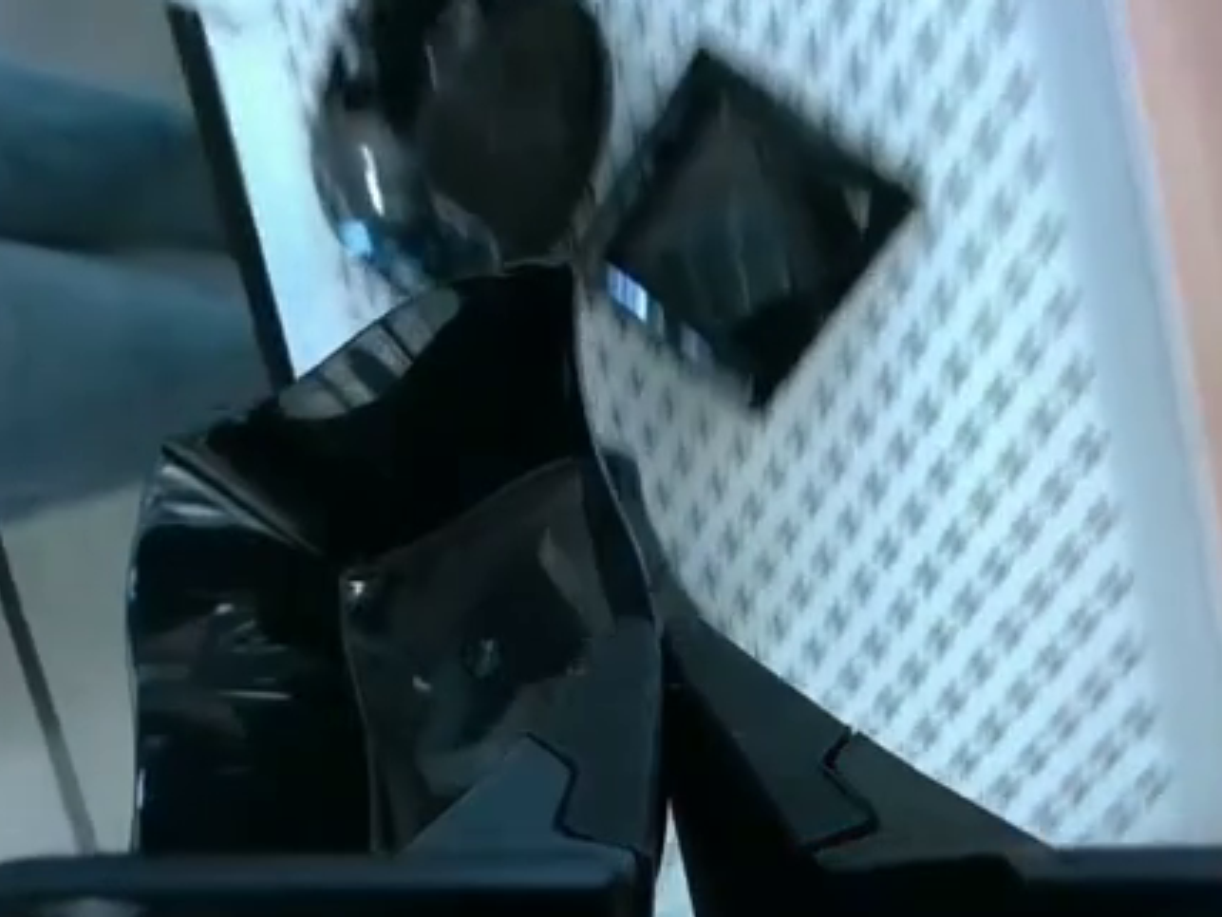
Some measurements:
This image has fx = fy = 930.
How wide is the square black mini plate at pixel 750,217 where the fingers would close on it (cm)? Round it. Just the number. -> 6
